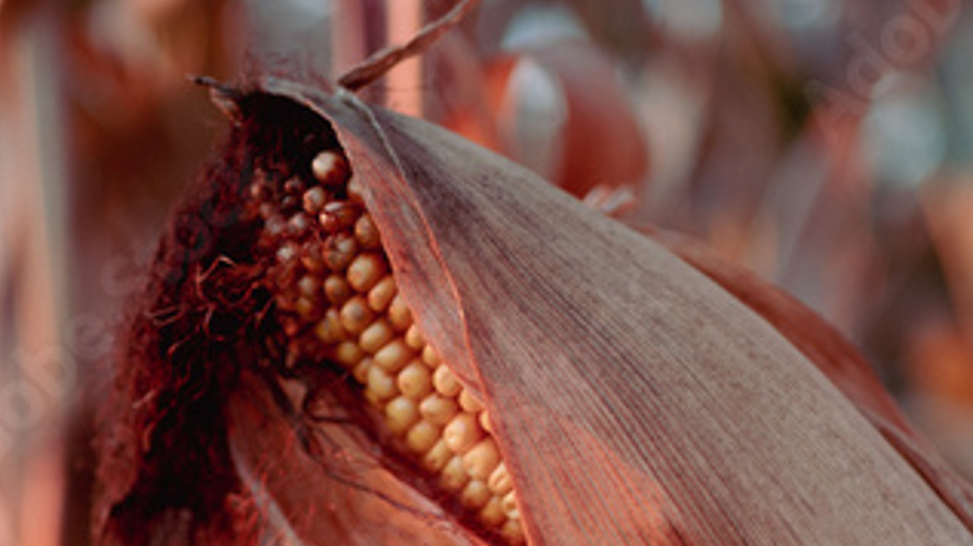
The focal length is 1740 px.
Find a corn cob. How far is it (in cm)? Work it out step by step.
Position in the image: (372, 329)
Edge pixels: (262, 164), (514, 544)
Apparent size = √((514 − 262)² + (544 − 164)²) = 456 px
Physical size ≈ 8.5 cm
Distance = focal length × physical size / apparent size = 1740 × 8.5 / 456 = 32.4 cm
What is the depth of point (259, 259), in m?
0.327
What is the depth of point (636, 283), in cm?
31.3
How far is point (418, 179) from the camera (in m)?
0.304
